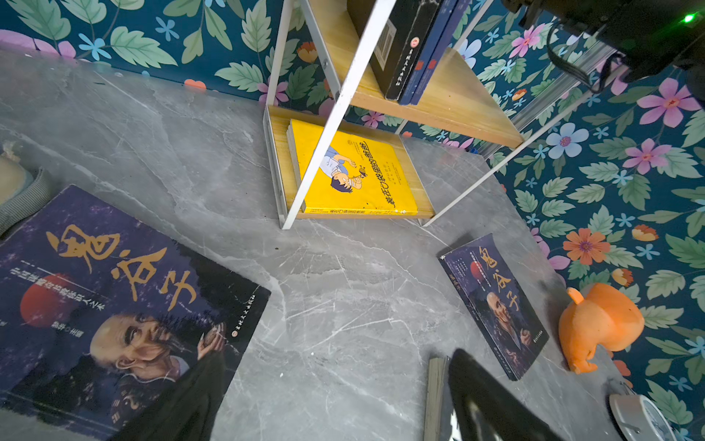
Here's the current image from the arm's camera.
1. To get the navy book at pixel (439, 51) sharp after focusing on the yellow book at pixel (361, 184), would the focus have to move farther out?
no
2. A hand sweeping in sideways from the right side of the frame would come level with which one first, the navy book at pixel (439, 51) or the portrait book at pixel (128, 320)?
the navy book
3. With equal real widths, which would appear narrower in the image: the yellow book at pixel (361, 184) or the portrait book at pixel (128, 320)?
the yellow book
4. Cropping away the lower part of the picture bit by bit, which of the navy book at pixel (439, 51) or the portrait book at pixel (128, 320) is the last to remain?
the navy book
